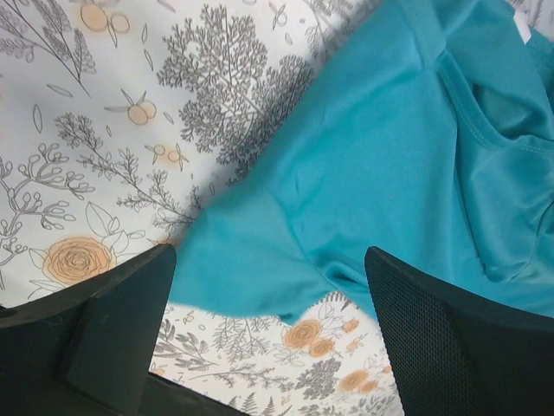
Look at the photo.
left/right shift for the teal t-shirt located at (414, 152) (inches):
right: 4.4
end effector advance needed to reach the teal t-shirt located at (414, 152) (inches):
4.7
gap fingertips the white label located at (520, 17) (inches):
9.4
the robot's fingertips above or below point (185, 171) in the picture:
below
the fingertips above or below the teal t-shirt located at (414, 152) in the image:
below
